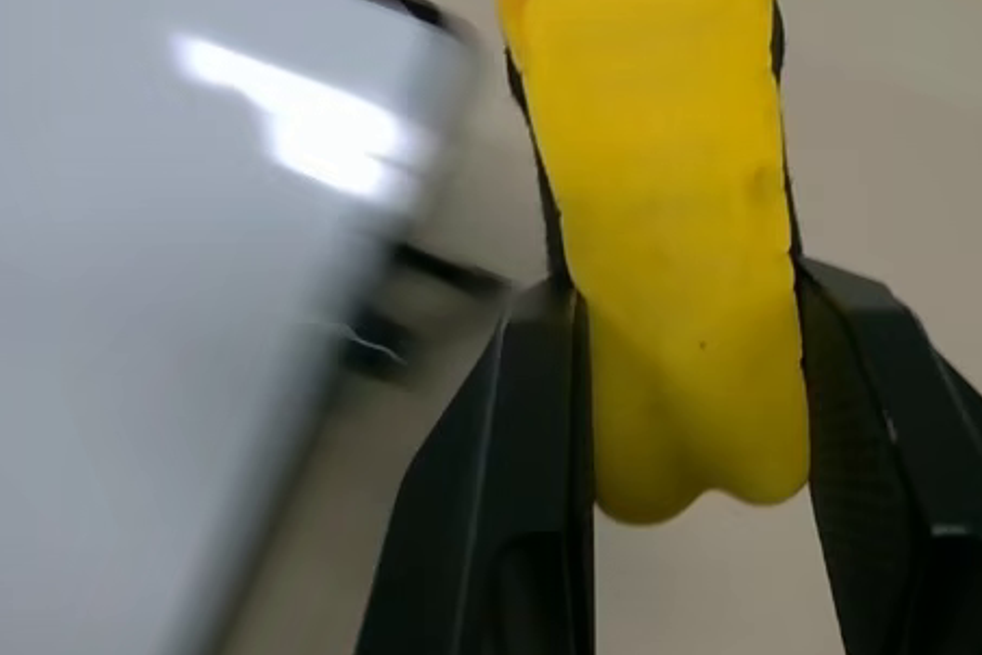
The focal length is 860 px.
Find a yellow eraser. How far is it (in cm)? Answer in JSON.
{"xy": [666, 250], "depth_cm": 9.0}
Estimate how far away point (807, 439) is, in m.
0.093
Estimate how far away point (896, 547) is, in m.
0.067
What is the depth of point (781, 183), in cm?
9.4
